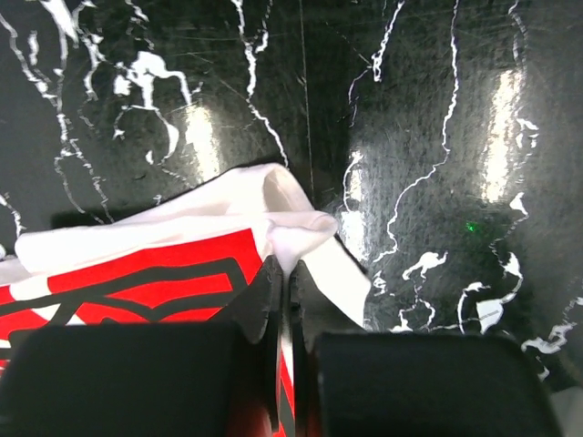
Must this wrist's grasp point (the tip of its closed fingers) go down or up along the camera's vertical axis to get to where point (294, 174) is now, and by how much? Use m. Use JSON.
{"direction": "up", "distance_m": 0.040}

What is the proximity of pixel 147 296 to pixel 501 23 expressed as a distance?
19.2cm

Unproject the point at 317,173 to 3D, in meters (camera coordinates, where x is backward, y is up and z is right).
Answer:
(-0.158, 0.021, 0.011)

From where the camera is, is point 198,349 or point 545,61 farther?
point 545,61

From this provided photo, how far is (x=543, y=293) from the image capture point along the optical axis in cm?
18.0

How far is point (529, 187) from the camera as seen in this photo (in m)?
0.155

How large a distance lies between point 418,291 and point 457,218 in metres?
0.044

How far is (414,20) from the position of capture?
0.130 metres

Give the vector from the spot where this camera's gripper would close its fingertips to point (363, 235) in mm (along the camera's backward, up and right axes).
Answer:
(-21, 13, 36)

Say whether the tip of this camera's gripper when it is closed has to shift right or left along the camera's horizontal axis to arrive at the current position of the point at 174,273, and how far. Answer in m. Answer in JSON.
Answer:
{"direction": "left", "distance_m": 0.055}

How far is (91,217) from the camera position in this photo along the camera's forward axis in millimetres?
173

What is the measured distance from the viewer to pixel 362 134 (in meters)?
0.149

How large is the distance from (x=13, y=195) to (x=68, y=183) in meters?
0.031

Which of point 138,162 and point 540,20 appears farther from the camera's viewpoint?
point 138,162

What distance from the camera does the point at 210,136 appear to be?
0.153 meters

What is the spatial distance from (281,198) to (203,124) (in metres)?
0.046

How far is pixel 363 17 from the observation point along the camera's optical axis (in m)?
0.130

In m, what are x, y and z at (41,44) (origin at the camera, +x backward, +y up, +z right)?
(-0.140, 0.071, -0.100)

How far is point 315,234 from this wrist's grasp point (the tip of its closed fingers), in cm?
1.8

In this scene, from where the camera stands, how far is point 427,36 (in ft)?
0.433

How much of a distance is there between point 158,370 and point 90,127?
151mm

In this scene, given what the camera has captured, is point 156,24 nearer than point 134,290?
Yes

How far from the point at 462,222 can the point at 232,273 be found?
11.0 cm

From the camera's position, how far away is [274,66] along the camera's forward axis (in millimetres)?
139

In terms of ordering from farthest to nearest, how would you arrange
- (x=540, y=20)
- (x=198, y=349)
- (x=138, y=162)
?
(x=138, y=162)
(x=540, y=20)
(x=198, y=349)

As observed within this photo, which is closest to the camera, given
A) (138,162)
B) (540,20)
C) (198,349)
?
(198,349)

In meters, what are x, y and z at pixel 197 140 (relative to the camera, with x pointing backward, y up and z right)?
(-0.154, 0.035, -0.042)
